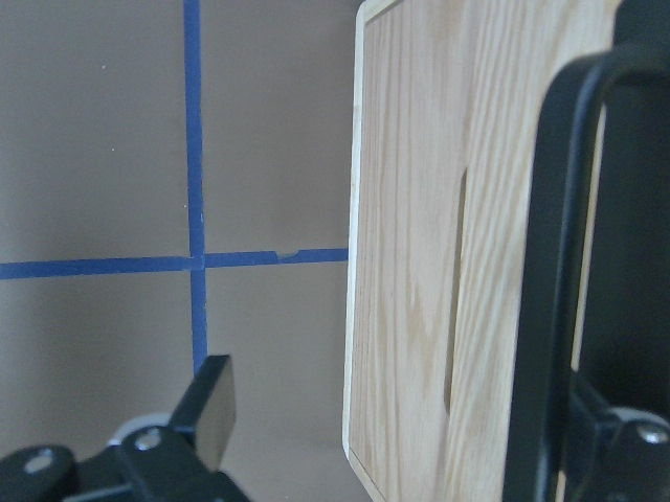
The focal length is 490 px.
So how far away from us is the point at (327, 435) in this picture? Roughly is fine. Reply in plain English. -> The camera sees the point at (327, 435) at a depth of 392 mm.
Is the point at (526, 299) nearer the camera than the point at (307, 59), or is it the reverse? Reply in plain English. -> Checking the point at (526, 299) against the point at (307, 59), the one with less depth is the point at (526, 299).
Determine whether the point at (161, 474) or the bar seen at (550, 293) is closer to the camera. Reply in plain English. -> For the point at (161, 474) versus the bar seen at (550, 293), closer to the camera is the point at (161, 474).
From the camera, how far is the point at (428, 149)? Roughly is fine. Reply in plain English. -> From the look of it, the point at (428, 149) is 251 mm from the camera.
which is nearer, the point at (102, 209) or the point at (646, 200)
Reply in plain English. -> Of the point at (102, 209) and the point at (646, 200), nearest the camera position is the point at (646, 200).
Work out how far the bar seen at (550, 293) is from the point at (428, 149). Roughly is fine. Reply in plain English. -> The direct distance between the bar seen at (550, 293) and the point at (428, 149) works out to 146 mm.
